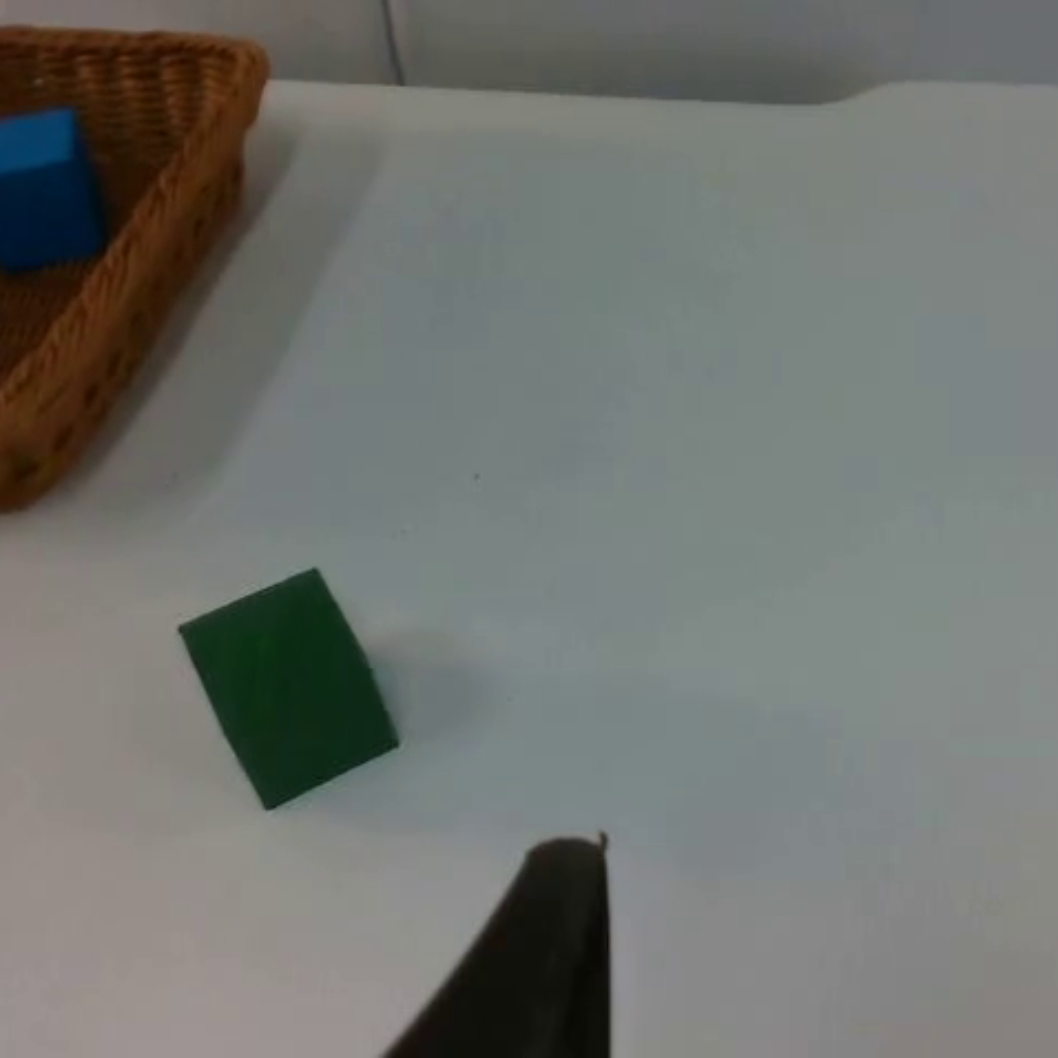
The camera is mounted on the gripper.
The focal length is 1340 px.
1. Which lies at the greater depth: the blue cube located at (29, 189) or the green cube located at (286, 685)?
blue cube
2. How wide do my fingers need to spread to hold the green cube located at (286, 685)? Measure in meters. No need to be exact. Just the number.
0.05
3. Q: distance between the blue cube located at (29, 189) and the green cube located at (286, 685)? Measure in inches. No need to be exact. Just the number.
13
